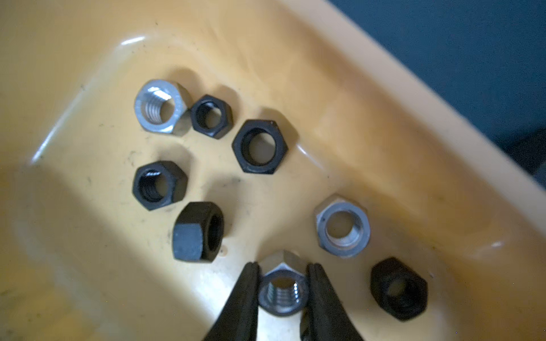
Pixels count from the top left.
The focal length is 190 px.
From where this photo was taken, how far away is point 162,65, in cm? Just the number.
=> 10.3
What's the distance from my viewpoint to point 221,278, in cm? Just the number.
=> 9.8
The silver nut at 281,293 — depth, in cm? Just the number.
=> 8.7
Tell me the distance from the viewpoint to point 362,189. Measure in cm. Just the number.
=> 9.5
Now find how far the silver nut at 281,293 is from point 115,166. Measure in cm. Just the number.
=> 10.5
Not the pixel distance, the real one: how far is point 221,278 from point 362,189, in cm? Just the number.
=> 8.3
